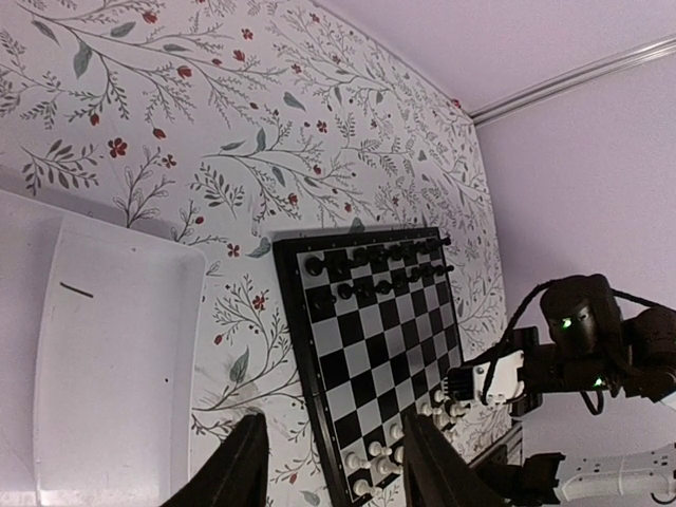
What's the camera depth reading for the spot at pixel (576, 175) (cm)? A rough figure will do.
64 centimeters

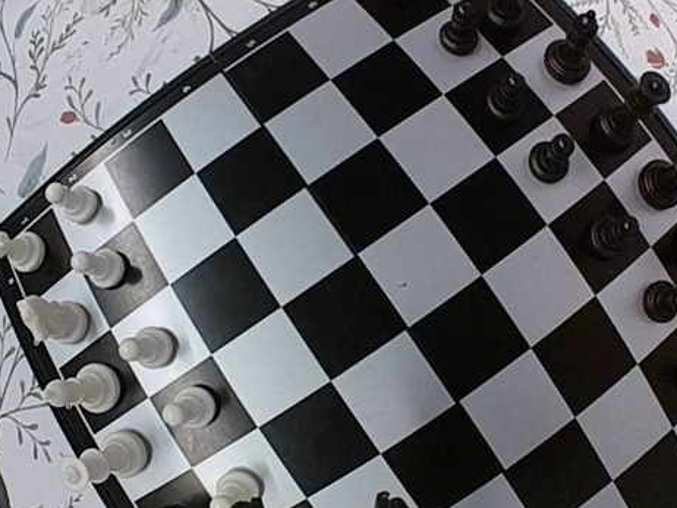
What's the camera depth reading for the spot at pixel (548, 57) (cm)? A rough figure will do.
18 centimeters

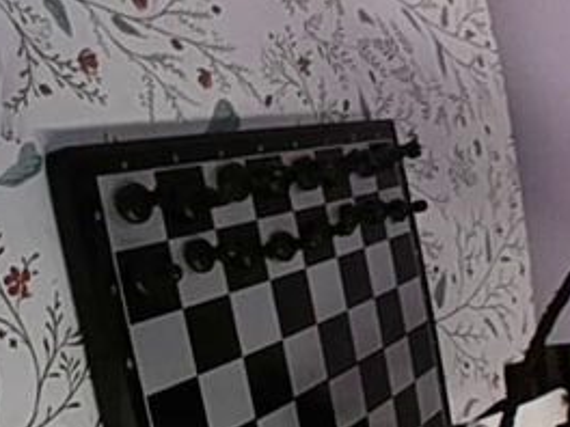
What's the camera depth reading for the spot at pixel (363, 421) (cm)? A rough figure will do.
42 centimeters

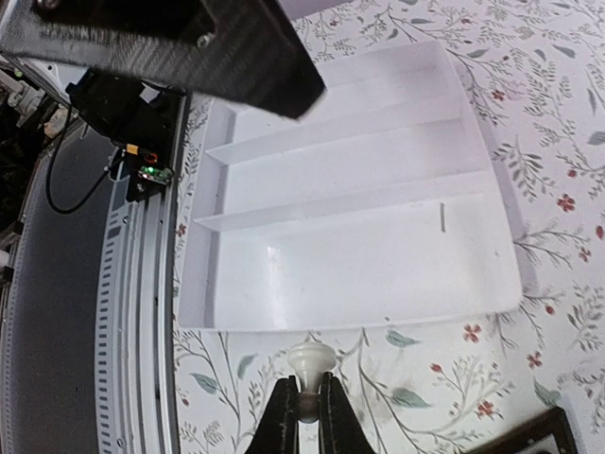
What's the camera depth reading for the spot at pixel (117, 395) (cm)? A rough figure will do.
28 centimeters

